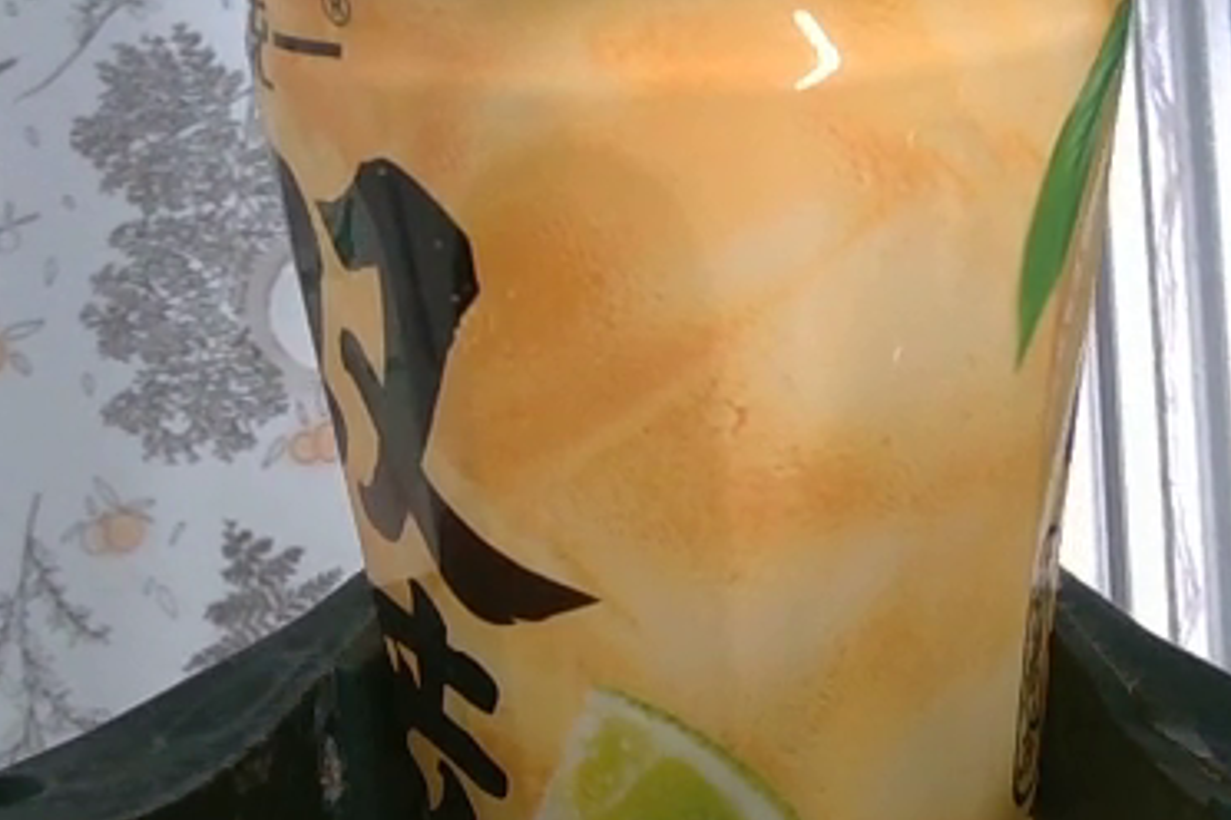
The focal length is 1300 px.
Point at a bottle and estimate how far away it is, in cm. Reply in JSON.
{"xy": [699, 421], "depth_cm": 7.2}
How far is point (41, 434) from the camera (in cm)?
34.6
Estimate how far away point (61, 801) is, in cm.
7.1
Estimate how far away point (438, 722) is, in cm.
9.5
